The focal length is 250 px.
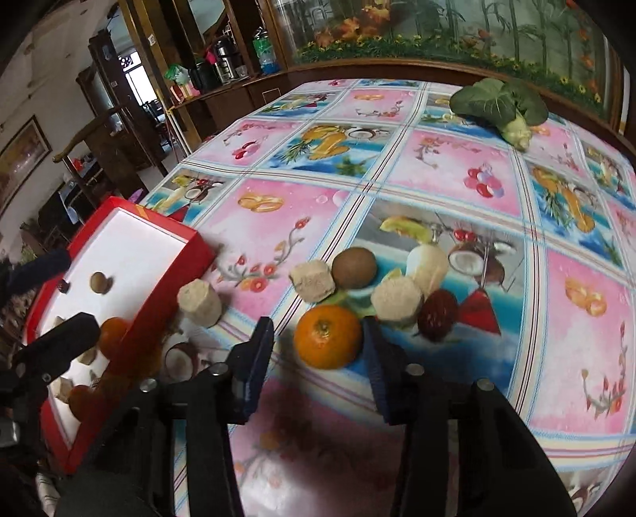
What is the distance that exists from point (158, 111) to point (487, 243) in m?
4.258

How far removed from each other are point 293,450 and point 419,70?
122.6 centimetres

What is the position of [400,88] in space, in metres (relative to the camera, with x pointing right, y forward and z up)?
(0.150, 0.331, 0.304)

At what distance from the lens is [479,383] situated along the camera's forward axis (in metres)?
0.061

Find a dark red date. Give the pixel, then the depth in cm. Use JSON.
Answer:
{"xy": [437, 313], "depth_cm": 10.6}

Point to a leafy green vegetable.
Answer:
(501, 105)

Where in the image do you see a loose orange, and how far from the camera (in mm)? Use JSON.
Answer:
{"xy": [327, 336], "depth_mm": 103}

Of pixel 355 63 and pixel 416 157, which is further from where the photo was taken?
pixel 355 63

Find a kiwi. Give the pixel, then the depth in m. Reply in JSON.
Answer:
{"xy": [353, 266], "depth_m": 0.131}

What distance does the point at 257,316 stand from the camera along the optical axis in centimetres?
14.5

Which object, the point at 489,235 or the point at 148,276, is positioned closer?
the point at 489,235

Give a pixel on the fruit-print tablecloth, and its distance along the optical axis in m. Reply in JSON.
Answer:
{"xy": [437, 179], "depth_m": 0.186}

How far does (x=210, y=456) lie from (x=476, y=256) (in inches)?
6.59

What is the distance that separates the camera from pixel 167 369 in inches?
5.18

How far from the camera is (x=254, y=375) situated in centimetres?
7.9

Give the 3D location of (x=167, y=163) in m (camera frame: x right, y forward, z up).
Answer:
(-1.983, 2.648, 1.326)

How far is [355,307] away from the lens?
13.5 centimetres

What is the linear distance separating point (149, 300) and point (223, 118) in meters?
1.623

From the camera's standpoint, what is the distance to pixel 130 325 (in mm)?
123

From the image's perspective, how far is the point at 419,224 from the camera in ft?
0.525

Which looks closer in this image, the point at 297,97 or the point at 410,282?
the point at 410,282

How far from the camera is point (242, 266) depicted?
173 millimetres
